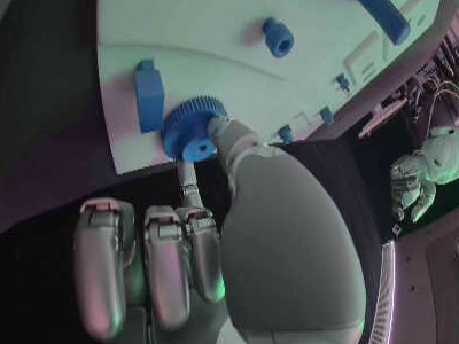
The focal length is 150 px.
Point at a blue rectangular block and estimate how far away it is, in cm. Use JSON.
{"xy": [149, 94], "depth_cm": 5.7}
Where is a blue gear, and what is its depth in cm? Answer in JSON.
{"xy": [192, 126], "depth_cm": 11.3}
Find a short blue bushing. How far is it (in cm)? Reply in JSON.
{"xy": [279, 37], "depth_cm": 5.7}
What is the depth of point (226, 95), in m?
0.118
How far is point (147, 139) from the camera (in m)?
0.114
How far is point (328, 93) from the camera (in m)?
0.192
